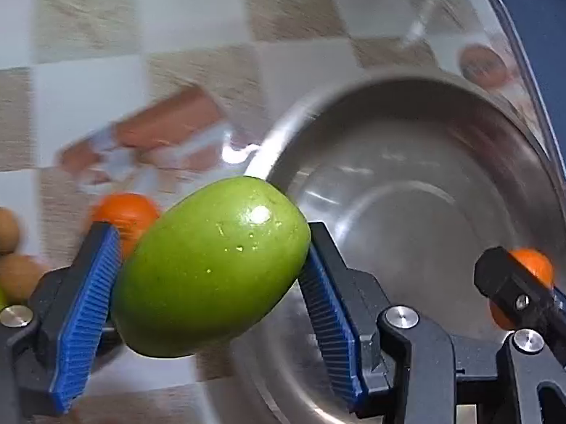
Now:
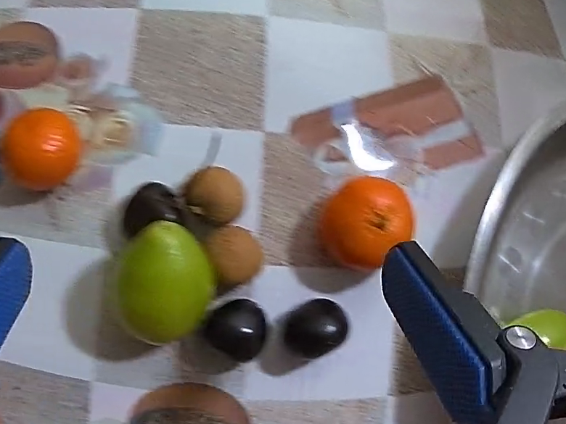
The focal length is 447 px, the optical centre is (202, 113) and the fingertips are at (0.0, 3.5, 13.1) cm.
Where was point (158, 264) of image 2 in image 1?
out of view
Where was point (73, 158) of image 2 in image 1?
out of view
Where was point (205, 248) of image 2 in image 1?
out of view
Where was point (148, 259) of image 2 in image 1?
out of view
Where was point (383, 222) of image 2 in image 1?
[127, 234]
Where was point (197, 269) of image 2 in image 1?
out of view
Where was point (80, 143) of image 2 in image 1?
out of view
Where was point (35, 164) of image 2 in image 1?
out of view
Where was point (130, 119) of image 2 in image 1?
out of view
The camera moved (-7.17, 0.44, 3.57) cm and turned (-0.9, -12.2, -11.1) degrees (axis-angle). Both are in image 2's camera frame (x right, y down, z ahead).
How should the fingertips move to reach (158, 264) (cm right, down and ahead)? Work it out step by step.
Same point in image 1: out of view, so can't triangulate
Estimated depth ≈ 14.5 cm
Right of the camera ≈ -1.5 cm
Down from the camera ≈ 5.1 cm
Offset = (right, down, depth) − fingertips = (-1.5, 5.1, 14.5) − (0.0, 3.5, 13.1) = (-1.5, 1.6, 1.4) cm
Between the fingers? no
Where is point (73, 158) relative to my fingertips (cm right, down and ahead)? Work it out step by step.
Same point in image 1: out of view, so can't triangulate
Estimated depth ≈ 18.4 cm
Right of the camera ≈ -5.5 cm
Down from the camera ≈ 1.9 cm
Offset = (right, down, depth) − fingertips = (-5.5, 1.9, 18.4) − (0.0, 3.5, 13.1) = (-5.5, -1.6, 5.3) cm
Between the fingers? no
